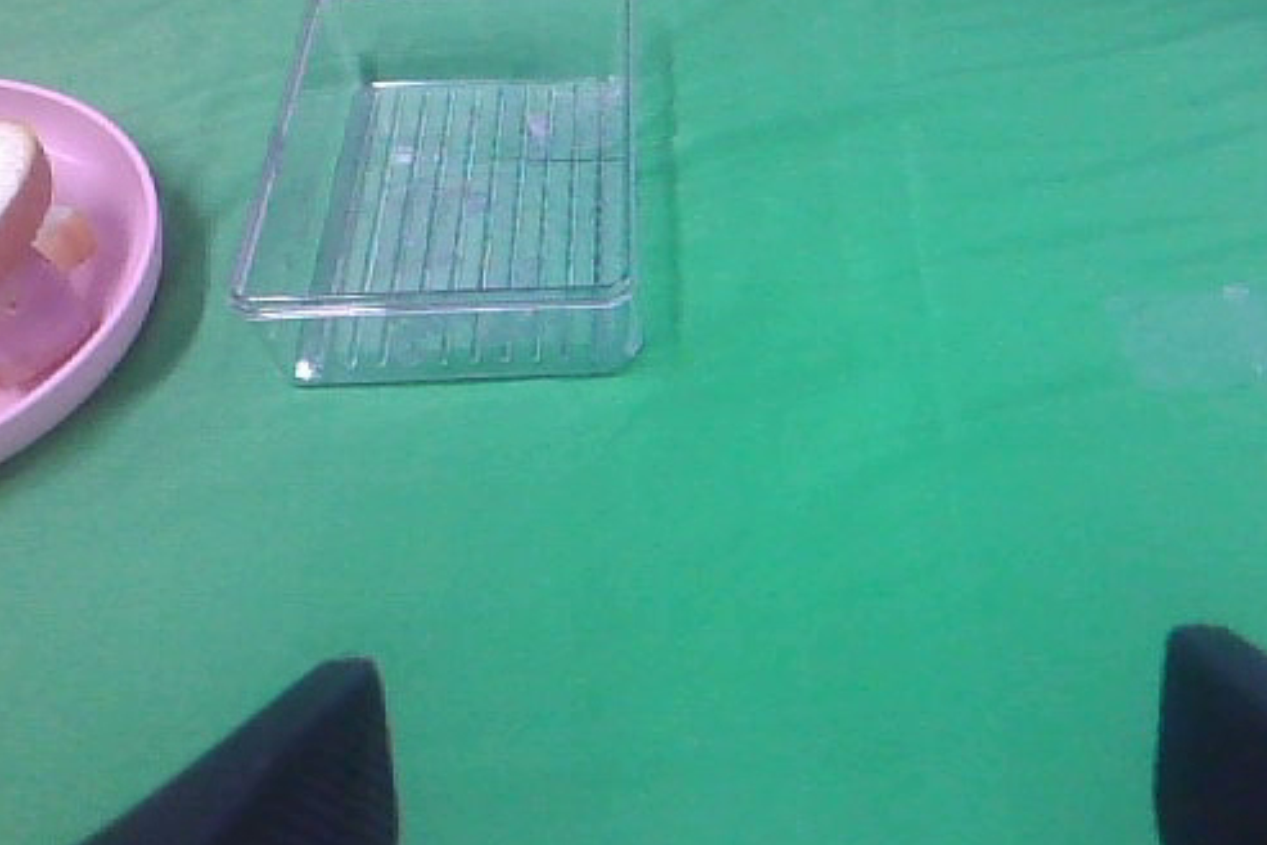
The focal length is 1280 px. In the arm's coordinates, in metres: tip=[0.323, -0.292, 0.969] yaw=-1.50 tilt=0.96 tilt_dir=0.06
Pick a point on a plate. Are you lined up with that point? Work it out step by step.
Plate: pixel (111, 314)
Where the gripper would land if it went straight down: below the image
Offset right in the image ~ -0.208 m
Offset up in the image ~ 0.230 m
Image right, in the arm's axes = (cos(yaw), sin(yaw)) = (cos(-1.50), sin(-1.50)) = (0.071, -0.997)
Image up, in the arm's axes = (-sin(yaw), cos(yaw)) = (0.997, 0.071)
Move = offset right * image right + offset up * image up = -0.208 * (0.071, -0.997) + 0.230 * (0.997, 0.071) = (0.215, 0.224) m
Target = tip + move = (0.323, -0.292) + (0.215, 0.224) = (0.538, -0.068) m
Length of the move = sqrt(0.215**2 + 0.224**2) = 0.310 m
Lined up (within 0.02 m)? 0.310 >= 0.02, so no
